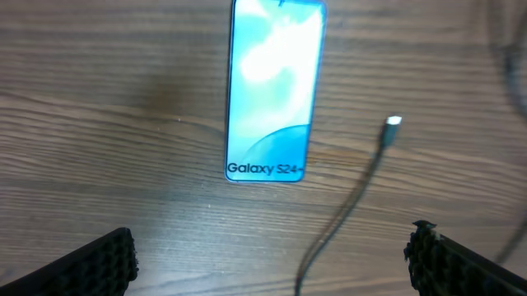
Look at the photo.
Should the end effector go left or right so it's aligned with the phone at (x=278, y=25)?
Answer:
right
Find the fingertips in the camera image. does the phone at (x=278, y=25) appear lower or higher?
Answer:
higher
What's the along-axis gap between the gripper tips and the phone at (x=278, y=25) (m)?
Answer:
0.164
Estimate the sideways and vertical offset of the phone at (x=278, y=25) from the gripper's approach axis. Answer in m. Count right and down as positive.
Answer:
[0.012, -0.067]
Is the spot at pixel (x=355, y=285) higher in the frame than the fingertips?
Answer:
no
